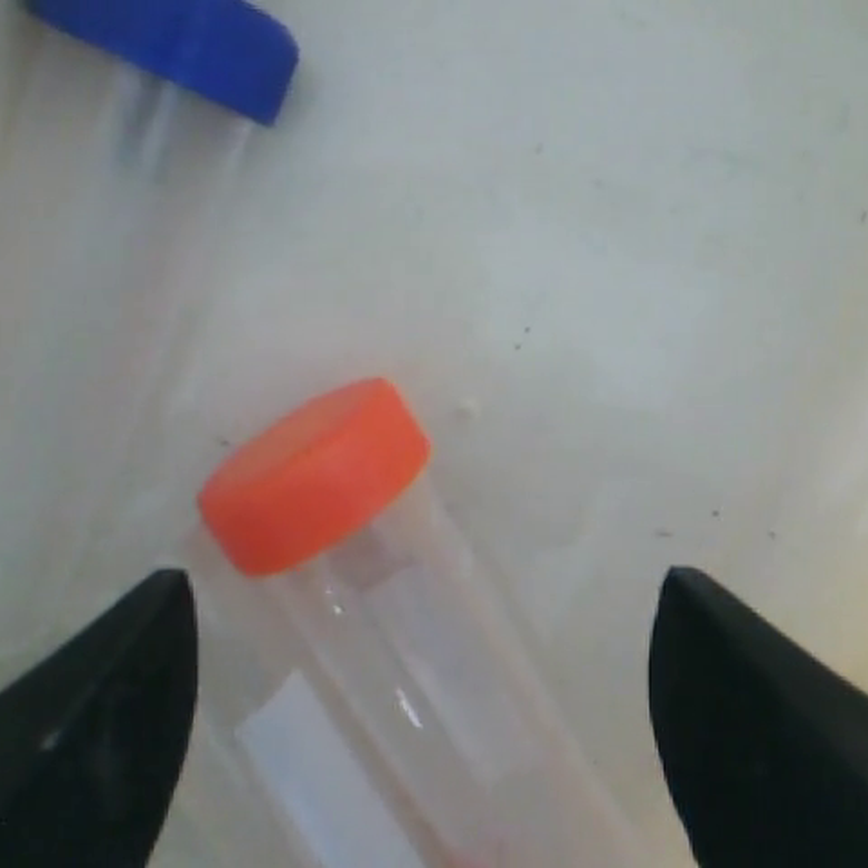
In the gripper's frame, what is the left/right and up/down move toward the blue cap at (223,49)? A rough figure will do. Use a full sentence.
Aligning the claw with the blue cap at (223,49) in the gripper frame takes 26 mm left and 73 mm up.

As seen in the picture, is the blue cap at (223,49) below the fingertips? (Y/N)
N.

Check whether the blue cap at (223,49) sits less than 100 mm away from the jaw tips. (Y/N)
Y

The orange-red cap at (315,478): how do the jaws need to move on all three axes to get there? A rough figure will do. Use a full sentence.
In the tool frame, the orange-red cap at (315,478) is offset from the fingertips by 15 mm left, 20 mm up and 5 mm forward.

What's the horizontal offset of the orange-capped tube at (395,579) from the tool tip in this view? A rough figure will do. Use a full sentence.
The left/right gap between the gripper fingers and the orange-capped tube at (395,579) measures 5 mm left.

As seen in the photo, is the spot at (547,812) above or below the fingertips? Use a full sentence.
The spot at (547,812) appears below the fingertips in the photo.

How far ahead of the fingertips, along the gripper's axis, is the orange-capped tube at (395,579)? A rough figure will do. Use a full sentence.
Along where the gripper points, the separation between its tips and the orange-capped tube at (395,579) is 23 mm.

